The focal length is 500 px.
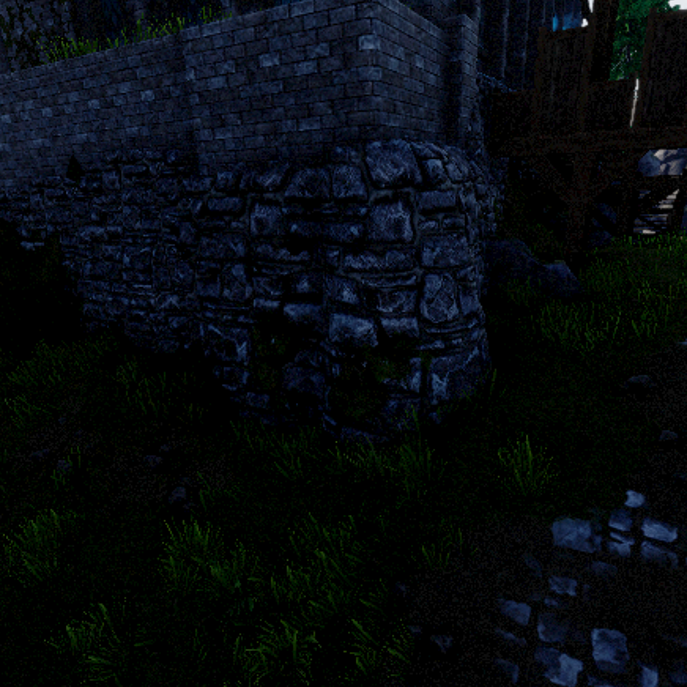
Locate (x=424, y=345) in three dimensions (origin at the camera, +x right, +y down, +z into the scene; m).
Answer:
(1.16, 0.06, 7.20)

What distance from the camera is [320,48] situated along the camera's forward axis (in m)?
7.60

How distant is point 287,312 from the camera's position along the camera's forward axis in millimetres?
8488

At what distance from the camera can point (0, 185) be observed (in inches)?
489

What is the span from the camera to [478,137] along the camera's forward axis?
10.8m

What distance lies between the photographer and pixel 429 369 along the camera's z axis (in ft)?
23.6

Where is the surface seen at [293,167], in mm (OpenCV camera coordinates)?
(-795, -2781, 8279)

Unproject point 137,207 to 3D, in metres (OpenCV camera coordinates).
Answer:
(-4.08, -2.66, 10.19)

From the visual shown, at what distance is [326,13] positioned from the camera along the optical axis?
742cm

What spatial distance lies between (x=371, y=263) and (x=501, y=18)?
1150 centimetres

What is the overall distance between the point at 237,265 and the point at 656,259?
31.4ft

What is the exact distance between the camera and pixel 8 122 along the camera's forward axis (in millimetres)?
11581

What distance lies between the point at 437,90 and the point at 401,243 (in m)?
4.06

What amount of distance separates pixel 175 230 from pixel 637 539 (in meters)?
8.83

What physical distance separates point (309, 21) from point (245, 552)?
7.33 meters

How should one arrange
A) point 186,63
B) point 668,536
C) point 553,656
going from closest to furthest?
1. point 553,656
2. point 668,536
3. point 186,63

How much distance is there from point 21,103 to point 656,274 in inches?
532

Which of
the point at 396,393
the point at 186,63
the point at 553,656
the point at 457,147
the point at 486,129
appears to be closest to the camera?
the point at 553,656

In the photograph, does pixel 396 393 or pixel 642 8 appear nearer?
pixel 396 393

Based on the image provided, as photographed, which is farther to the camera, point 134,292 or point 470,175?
point 134,292

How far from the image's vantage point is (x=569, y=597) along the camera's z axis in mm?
4798

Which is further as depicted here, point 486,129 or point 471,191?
point 486,129

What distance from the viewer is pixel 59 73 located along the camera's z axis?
10.4 m
